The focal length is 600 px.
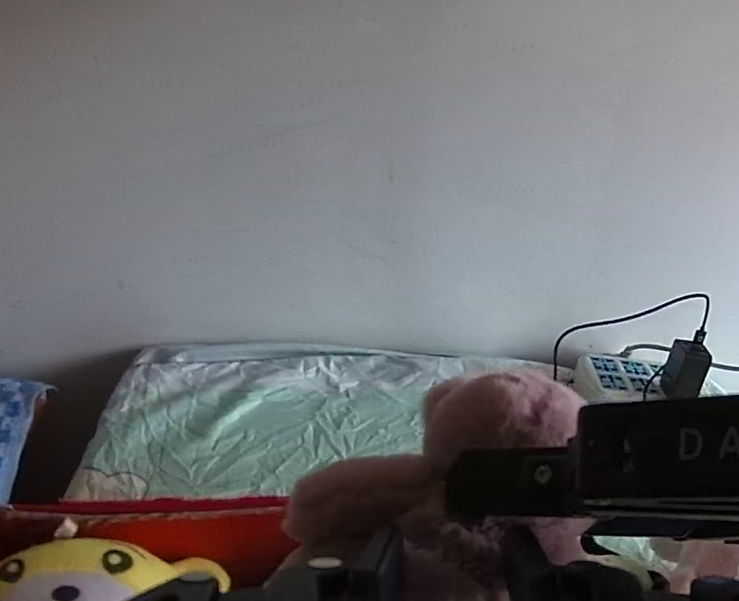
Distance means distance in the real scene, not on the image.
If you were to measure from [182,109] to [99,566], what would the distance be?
0.48 m

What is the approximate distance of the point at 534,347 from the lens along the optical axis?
731mm

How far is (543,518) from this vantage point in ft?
0.45

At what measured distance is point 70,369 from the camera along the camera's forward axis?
68.6cm

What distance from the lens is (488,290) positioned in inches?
27.38

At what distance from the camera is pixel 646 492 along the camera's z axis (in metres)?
0.10

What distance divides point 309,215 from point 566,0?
0.36 m

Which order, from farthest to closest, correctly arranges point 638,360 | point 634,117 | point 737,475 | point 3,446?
point 638,360, point 634,117, point 3,446, point 737,475

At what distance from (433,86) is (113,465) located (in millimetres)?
478

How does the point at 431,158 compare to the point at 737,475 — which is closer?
the point at 737,475

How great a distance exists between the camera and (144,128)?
0.59m

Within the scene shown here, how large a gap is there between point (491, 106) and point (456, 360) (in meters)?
0.29

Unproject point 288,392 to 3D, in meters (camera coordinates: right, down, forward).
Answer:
(-0.086, 0.094, 0.620)

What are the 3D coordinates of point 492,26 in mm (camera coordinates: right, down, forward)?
(117, -290, 574)

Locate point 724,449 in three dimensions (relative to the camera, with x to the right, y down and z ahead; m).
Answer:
(0.062, 0.025, 0.089)

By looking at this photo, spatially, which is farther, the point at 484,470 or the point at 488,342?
the point at 488,342

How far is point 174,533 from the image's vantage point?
10.90 inches

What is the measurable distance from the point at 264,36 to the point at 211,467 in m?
0.42

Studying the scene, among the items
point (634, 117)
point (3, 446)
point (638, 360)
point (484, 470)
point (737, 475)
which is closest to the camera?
point (737, 475)

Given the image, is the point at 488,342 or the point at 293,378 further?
the point at 488,342

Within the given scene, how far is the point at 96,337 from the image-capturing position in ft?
2.21

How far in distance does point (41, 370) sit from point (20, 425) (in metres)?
0.17

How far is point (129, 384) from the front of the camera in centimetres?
60.4
